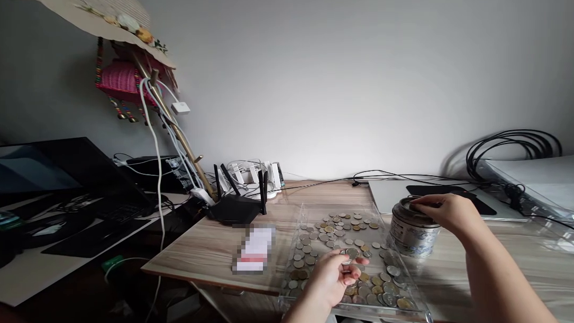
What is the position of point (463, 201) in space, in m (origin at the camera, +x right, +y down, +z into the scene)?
(0.307, 0.093, 0.258)

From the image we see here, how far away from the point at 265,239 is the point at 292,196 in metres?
0.310

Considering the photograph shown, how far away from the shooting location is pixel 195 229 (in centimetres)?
57.0

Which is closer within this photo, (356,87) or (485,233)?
(485,233)

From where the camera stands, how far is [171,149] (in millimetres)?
1011

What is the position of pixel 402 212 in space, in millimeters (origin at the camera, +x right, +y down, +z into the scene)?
(248, 145, 328)

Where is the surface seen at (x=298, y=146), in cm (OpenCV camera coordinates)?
(9.3, -15.0, 127.3)

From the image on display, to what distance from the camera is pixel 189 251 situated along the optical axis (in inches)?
18.87

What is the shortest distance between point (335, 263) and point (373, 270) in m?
0.130

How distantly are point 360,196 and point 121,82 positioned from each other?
102.8cm

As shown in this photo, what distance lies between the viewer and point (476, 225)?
0.749 feet

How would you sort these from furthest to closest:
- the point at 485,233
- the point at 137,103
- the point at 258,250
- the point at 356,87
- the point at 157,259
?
the point at 356,87, the point at 137,103, the point at 157,259, the point at 258,250, the point at 485,233

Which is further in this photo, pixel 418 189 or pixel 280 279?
pixel 418 189

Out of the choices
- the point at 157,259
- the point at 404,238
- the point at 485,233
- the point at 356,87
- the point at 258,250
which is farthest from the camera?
the point at 356,87

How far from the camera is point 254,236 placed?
48.9 cm

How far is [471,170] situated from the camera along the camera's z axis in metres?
0.602

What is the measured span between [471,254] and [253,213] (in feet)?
1.766

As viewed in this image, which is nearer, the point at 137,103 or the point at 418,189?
the point at 418,189

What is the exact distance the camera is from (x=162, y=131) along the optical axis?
3.082 ft

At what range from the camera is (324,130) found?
1249 mm

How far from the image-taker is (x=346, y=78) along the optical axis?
3.956ft

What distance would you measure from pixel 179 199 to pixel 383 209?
100.7 centimetres

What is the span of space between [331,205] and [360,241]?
0.200 m
